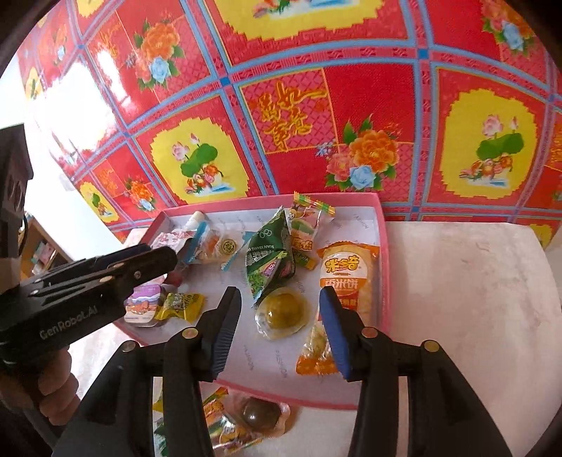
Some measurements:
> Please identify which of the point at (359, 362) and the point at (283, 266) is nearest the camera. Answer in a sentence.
Of the point at (359, 362) and the point at (283, 266), the one in front from the camera's view is the point at (359, 362).
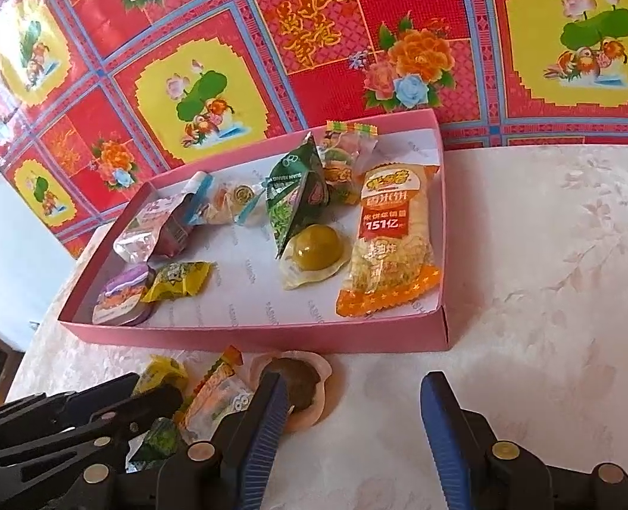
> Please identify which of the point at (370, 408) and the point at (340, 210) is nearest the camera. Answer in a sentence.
Of the point at (370, 408) and the point at (340, 210), the one in front from the camera's view is the point at (370, 408).
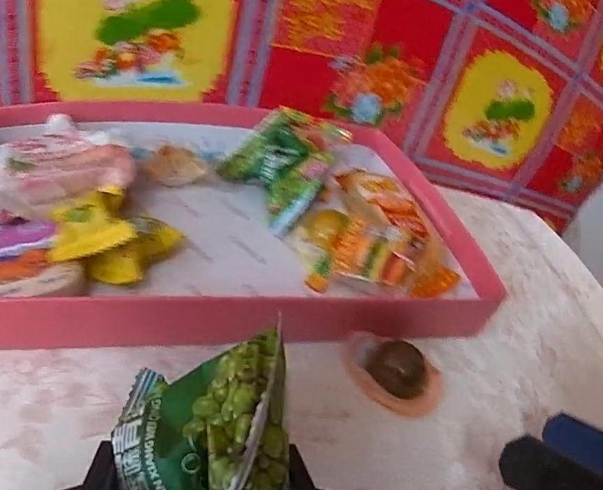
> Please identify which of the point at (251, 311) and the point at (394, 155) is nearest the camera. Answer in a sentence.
Of the point at (251, 311) and the point at (394, 155), the one in front from the camera's view is the point at (251, 311).
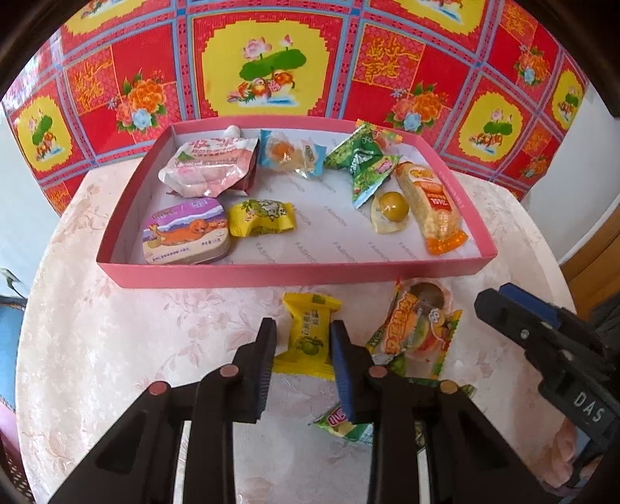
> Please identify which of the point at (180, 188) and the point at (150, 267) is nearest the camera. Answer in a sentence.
Of the point at (180, 188) and the point at (150, 267), the one in front from the camera's view is the point at (150, 267).
